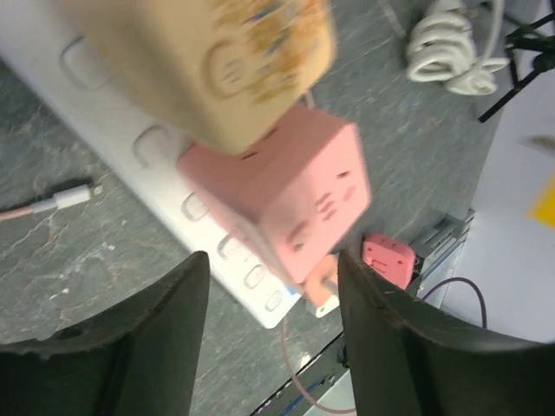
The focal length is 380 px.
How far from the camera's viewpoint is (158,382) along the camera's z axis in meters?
0.083

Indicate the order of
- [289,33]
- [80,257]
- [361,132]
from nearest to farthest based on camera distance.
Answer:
1. [289,33]
2. [80,257]
3. [361,132]

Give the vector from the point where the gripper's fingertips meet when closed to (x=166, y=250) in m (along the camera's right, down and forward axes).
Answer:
(-0.066, 0.007, 0.082)

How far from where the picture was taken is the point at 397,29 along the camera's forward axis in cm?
29.9

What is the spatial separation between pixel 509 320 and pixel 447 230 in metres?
0.370

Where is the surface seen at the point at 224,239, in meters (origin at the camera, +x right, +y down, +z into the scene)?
(-0.031, 0.018, 0.217)

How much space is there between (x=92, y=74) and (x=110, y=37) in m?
0.033

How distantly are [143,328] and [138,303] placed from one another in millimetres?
17

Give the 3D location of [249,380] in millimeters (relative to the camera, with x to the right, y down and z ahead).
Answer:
(-29, 178, 384)

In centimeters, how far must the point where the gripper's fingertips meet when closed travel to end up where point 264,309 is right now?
14.4

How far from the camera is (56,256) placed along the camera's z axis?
183 mm

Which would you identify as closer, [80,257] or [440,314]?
[440,314]

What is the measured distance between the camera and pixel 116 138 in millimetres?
147

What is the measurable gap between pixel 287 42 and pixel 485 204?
0.733 meters

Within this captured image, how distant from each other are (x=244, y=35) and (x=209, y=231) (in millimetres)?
126

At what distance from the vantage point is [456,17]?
0.945 feet

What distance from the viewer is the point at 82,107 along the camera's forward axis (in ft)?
0.441

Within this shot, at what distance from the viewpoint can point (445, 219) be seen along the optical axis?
2.032 feet

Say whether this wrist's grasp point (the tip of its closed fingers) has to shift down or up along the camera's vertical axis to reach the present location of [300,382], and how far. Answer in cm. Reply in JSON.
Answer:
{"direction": "down", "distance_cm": 20.6}

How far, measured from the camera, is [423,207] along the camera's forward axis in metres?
0.523

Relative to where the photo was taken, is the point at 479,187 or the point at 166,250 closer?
the point at 166,250

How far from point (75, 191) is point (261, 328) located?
0.758ft

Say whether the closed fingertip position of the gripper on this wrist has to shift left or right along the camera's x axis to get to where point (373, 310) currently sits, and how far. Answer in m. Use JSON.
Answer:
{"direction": "right", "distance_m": 0.026}

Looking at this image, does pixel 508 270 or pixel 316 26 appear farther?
pixel 508 270

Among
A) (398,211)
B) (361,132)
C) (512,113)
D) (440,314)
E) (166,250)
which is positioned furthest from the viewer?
(512,113)

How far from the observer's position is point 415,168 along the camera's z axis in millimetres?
445

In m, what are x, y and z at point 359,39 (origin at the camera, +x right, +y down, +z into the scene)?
(0.060, -0.123, 0.272)
